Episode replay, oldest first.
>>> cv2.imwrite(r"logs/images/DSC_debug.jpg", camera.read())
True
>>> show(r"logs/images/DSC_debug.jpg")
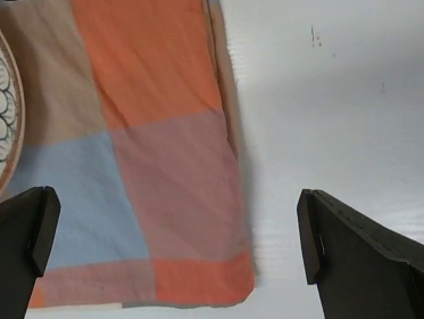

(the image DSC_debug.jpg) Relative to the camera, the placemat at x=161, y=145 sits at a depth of thirty-one centimetres.
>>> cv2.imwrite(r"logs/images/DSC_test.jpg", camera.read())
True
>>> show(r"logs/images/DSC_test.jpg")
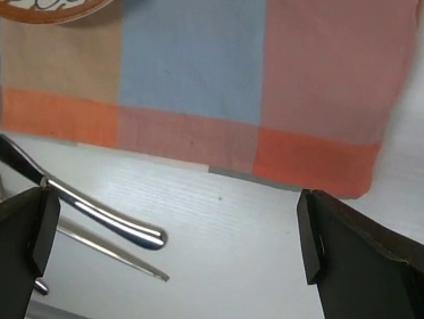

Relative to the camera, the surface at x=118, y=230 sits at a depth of thirty-six centimetres.
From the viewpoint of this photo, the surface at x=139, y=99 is thirty-two centimetres away.
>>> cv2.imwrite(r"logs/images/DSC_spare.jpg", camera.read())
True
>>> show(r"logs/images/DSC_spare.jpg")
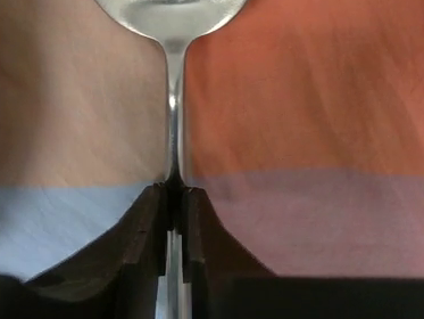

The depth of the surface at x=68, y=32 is thirteen centimetres.
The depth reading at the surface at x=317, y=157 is fifteen centimetres.
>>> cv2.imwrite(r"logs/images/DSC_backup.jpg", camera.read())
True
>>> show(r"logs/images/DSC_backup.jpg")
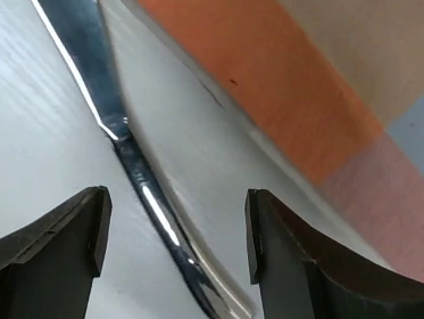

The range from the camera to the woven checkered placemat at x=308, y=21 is fifteen centimetres.
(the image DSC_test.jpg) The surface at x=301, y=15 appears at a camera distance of twenty-seven centimetres.
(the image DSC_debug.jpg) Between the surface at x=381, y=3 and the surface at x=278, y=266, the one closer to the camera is the surface at x=381, y=3.
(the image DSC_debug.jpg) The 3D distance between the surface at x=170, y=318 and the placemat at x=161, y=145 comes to fifteen centimetres.
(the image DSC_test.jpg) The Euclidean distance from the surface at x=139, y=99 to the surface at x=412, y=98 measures eighteen centimetres.
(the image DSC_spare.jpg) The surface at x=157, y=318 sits seventeen centimetres from the camera.
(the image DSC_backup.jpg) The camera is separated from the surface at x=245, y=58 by sixteen centimetres.
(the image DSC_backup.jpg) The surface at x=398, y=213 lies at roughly eighteen centimetres from the camera.
